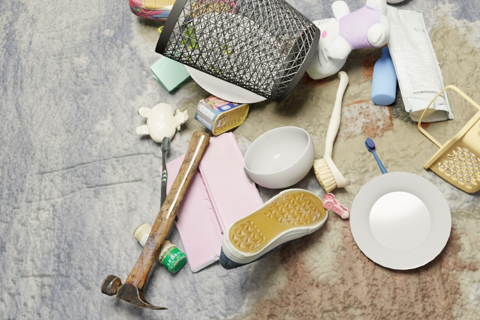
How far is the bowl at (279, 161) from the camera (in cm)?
82.7
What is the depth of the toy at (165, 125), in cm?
90.7
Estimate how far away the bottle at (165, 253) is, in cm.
81.1
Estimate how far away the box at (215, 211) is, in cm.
83.3
